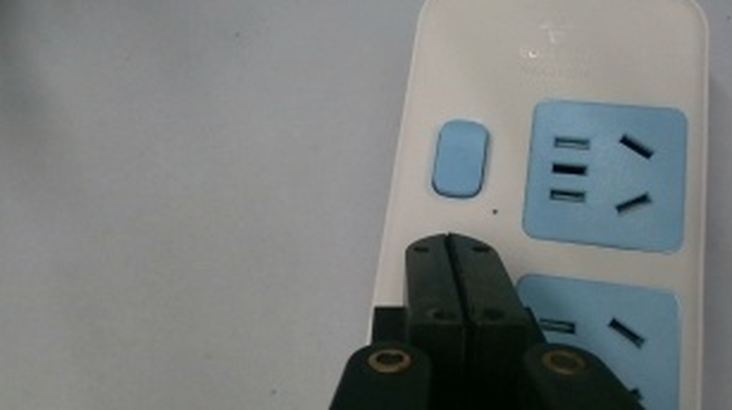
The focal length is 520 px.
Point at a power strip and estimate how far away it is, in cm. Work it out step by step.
Pixel: (549, 165)
Endpoints: (390, 207), (702, 219)
Size in pixels = √((702 - 390)² + (219 - 207)²) = 312 px
Actual size ≈ 6.8 cm
Depth = focal length · actual size / size in pixels = 520 · 6.8 / 312 = 11.3 cm
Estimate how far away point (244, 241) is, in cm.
15.7
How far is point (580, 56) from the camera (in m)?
0.12
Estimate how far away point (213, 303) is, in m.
0.15
